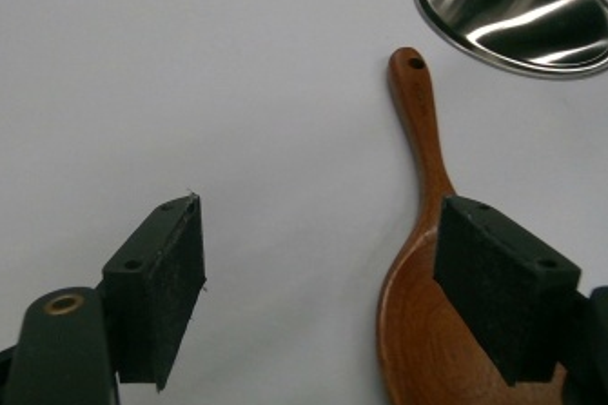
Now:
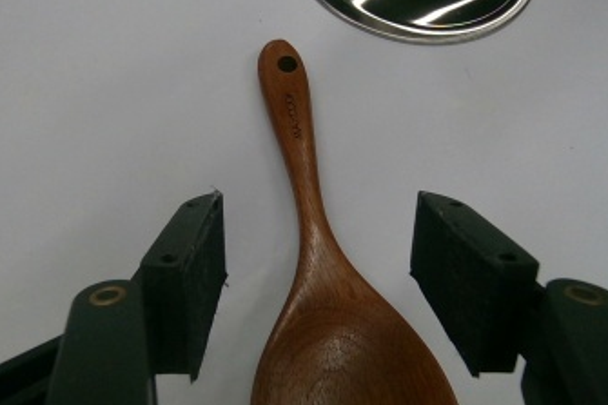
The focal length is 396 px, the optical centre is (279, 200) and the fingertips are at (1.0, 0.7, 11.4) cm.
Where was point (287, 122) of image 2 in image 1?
[416, 103]
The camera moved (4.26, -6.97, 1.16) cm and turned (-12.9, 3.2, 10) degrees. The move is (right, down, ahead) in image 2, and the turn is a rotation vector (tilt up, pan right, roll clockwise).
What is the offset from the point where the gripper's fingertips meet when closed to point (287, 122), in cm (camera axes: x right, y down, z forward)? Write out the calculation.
Match in image 1: (416, 103)
Lens distortion: small
With the camera's turn undone = (416, 103) rotated by (12.9, -3.2, -10) degrees = (375, -19)
Parallax in y = -19 - 122 = -141 px
Pixels from centre = -19 - 200 = -219 px
Depth = (focal length * move down - pixels from centre * move ahead) / parallax = (396 * (-6.97) - (-219) * 1.16) / (-141) = (-2760.12 - (-254.04)) / (-141) = -2506.08 / (-141) = 17.8 cm
Right of the camera = (x - centre x) * depth / focal length = (287 - 279) * 17.8 / 396 = 0.4 cm
Down from the camera = (y - centre y) * depth / focal length = (122 - 200) * 17.8 / 396 = -3.5 cm
From the fingertips = (right, down, depth) - fingertips = (0.4, -3.5, 17.8) - (1.0, 0.7, 11.4) = (-0.6, -4.2, 6.4) cm
Between the fingers? no
